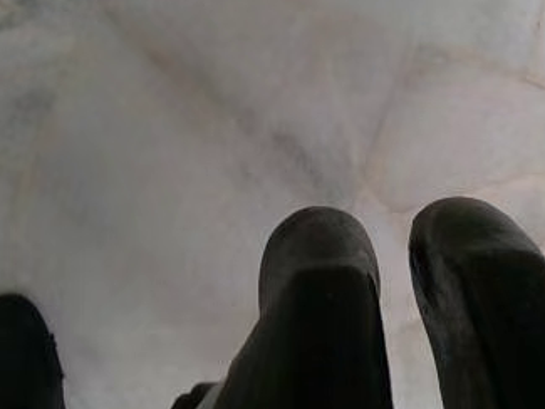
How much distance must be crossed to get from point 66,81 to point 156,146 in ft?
0.35

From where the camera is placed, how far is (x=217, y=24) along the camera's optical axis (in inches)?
25.20

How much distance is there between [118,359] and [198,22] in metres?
0.33

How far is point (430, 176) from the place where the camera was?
62.4 cm

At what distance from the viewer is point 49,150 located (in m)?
0.66

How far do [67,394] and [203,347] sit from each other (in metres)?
0.14

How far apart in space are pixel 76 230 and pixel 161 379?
0.536ft

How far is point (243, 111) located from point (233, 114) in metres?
0.01

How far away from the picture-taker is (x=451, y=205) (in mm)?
97

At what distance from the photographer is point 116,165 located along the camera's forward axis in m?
0.65

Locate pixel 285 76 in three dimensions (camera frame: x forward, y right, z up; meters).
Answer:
(0.635, 0.013, 0.120)

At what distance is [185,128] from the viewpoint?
0.65m

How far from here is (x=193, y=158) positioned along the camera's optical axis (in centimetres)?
64.5

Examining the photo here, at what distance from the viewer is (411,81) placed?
62.4 centimetres

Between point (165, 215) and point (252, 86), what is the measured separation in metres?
0.15

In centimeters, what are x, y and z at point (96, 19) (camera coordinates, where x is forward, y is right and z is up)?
(65.2, -16.7, 17.6)

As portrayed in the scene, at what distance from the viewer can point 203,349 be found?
0.65m

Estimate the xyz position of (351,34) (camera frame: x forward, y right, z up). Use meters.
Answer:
(0.628, 0.074, 0.159)
